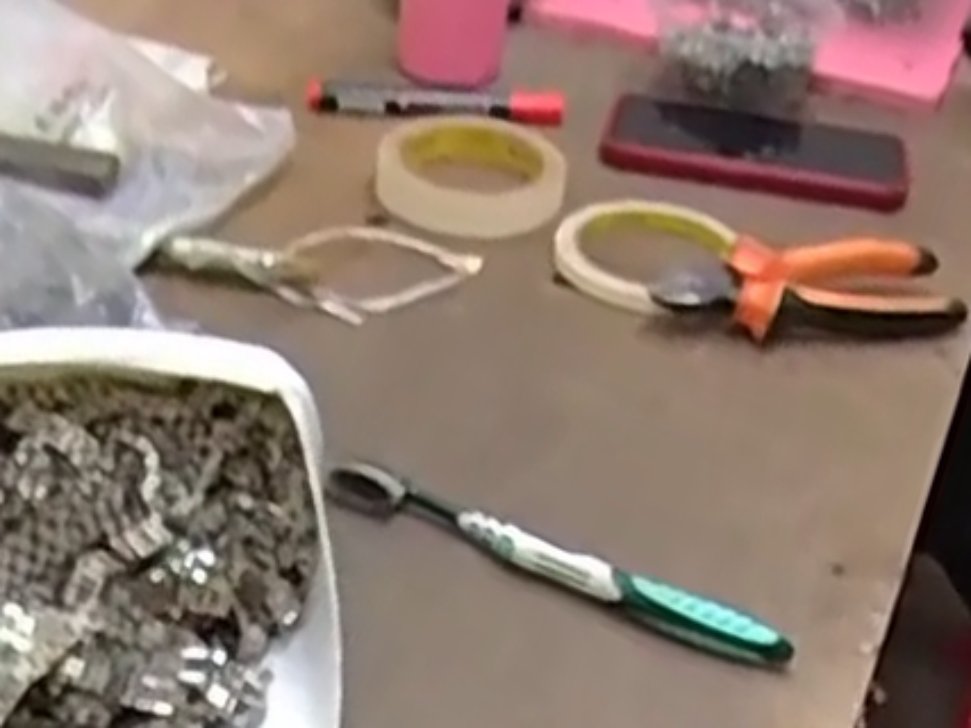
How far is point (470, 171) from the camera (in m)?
0.84
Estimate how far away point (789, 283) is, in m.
0.76
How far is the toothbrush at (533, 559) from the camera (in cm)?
60.1
